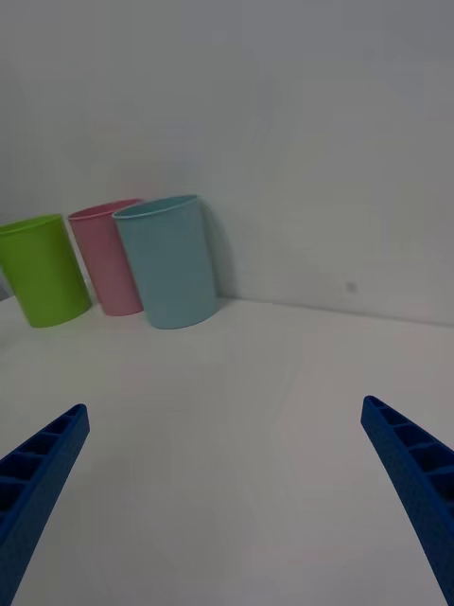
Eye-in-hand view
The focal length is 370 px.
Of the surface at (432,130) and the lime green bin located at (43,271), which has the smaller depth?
The surface at (432,130).

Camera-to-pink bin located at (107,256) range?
69.6 centimetres.

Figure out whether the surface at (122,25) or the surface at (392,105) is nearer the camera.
The surface at (392,105).

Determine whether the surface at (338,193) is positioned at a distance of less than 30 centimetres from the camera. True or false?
False.

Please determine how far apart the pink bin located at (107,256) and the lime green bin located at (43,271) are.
16.6 centimetres.

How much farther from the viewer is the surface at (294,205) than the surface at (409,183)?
11.5 centimetres.

